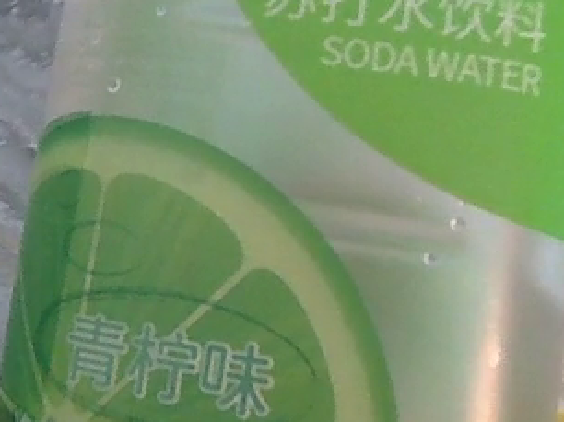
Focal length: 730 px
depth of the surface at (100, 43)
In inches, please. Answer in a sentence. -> The range from the camera to the surface at (100, 43) is 2.5 inches.
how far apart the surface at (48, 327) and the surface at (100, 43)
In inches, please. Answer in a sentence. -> A straight line from the surface at (48, 327) to the surface at (100, 43) would be 1.0 inches long.
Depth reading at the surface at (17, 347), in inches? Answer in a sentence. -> The surface at (17, 347) sits 2.5 inches from the camera.
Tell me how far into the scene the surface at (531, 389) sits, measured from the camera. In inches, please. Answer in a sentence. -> Relative to the camera, the surface at (531, 389) sits at a depth of 2.5 inches.
